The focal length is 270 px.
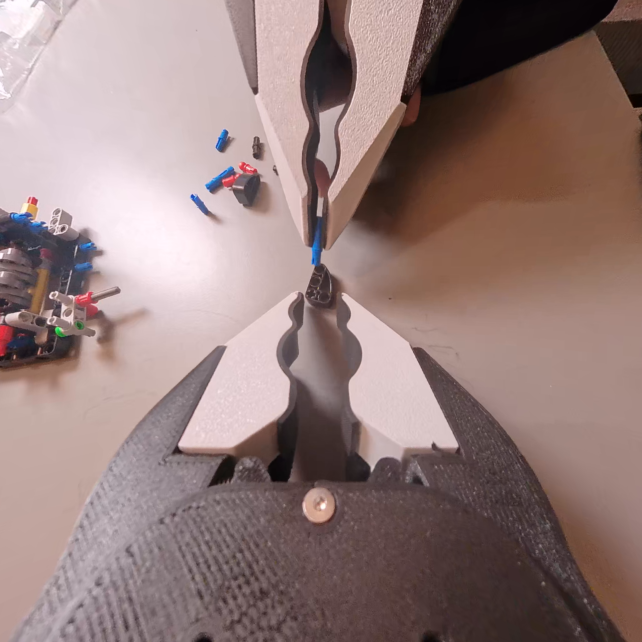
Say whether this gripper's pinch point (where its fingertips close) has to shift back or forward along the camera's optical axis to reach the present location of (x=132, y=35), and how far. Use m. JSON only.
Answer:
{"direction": "forward", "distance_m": 0.112}

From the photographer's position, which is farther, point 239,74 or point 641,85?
point 641,85

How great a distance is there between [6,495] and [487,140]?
35.4cm

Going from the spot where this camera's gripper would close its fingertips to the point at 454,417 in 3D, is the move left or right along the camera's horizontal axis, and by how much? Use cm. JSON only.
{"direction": "right", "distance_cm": 3.5}

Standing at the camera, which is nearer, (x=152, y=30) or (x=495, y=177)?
(x=495, y=177)

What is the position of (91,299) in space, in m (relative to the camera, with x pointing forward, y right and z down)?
(0.160, -0.137, -0.013)

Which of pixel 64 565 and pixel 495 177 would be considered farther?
pixel 495 177

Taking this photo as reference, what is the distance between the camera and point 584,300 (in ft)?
0.46

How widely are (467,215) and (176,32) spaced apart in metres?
0.32

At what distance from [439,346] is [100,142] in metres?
0.31

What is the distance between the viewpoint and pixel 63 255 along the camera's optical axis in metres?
0.18

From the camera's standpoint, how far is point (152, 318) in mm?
170

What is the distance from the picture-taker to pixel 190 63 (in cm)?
24.0

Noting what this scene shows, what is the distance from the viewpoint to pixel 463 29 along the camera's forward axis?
17.8cm

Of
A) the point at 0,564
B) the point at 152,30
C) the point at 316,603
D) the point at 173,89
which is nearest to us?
the point at 316,603

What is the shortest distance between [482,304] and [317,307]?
90mm

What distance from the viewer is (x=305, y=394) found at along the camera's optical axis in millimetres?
144

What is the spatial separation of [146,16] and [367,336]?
404 mm

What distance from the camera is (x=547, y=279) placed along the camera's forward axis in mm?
145

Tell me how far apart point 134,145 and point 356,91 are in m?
0.21

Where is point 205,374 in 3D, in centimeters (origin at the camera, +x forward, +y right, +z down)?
(8.4, -3.6, 1.7)

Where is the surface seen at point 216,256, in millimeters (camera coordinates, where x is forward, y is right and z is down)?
(177, -69, -43)

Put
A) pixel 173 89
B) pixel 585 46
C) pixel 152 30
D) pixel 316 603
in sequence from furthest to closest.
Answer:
pixel 152 30
pixel 173 89
pixel 585 46
pixel 316 603

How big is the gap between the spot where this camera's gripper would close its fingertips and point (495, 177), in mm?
132

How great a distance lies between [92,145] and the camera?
22.5 centimetres

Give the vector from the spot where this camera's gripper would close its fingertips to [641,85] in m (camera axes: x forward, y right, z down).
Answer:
(0.096, 0.296, -0.203)

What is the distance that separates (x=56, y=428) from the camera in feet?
0.51
